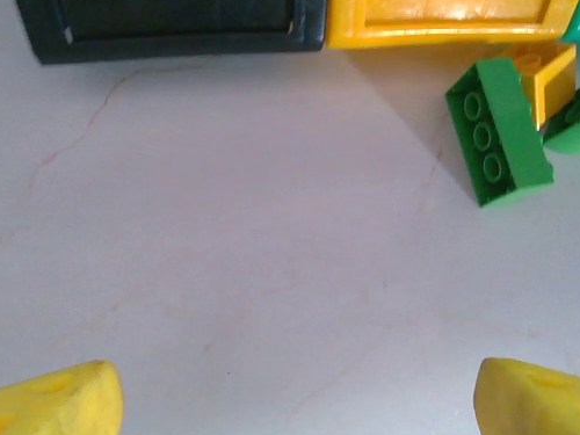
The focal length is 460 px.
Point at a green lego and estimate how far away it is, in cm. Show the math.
Pixel: (507, 165)
Endpoints: (473, 66), (518, 196)
Size in pixels = sqrt((518 - 473)^2 + (196 - 66)^2) = 138 px
Physical size ≈ 6.5 cm
Depth = focal length * physical size / size in pixels = 460 * 6.5 / 138 = 21.7 cm
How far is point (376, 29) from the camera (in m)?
0.199
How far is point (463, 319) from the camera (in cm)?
21.1
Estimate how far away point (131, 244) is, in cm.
19.7
